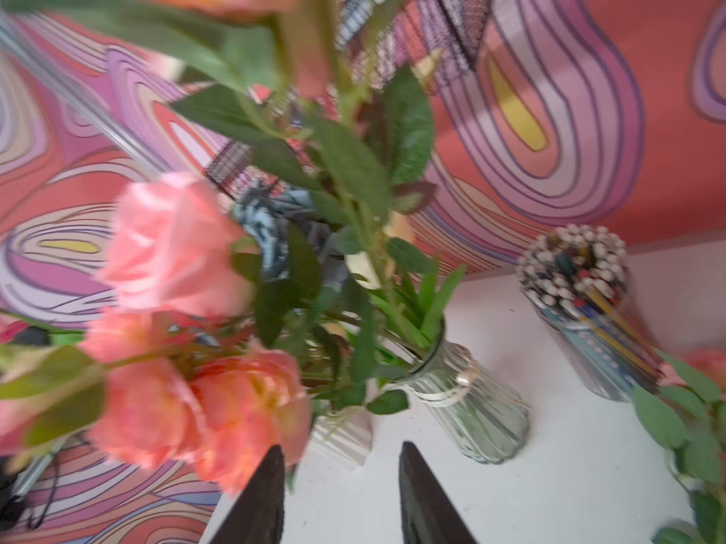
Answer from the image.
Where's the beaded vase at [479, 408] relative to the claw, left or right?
Right.

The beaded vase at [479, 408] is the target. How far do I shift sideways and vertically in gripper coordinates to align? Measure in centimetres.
15.6 centimetres to the right, 20.0 centimetres down.

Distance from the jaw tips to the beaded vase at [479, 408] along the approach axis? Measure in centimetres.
~20.5 centimetres.

